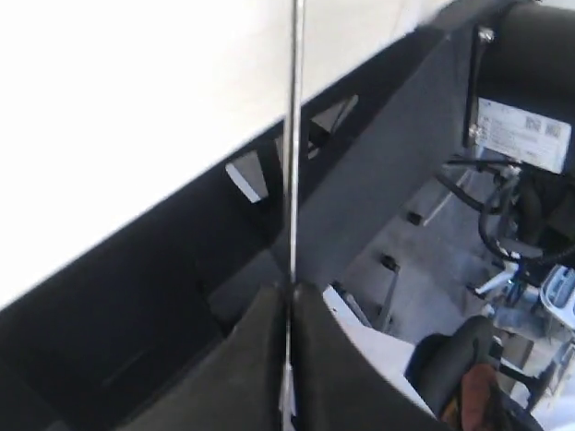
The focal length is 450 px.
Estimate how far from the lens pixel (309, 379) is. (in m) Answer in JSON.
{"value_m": 0.075}
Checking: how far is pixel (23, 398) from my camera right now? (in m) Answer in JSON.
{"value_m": 0.298}
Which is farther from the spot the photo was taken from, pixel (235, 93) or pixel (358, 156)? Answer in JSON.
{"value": "pixel (358, 156)"}
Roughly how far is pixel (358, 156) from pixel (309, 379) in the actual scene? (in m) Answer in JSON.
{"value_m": 0.255}
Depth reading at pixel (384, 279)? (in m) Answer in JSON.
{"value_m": 2.128}
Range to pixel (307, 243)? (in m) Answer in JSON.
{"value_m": 0.376}
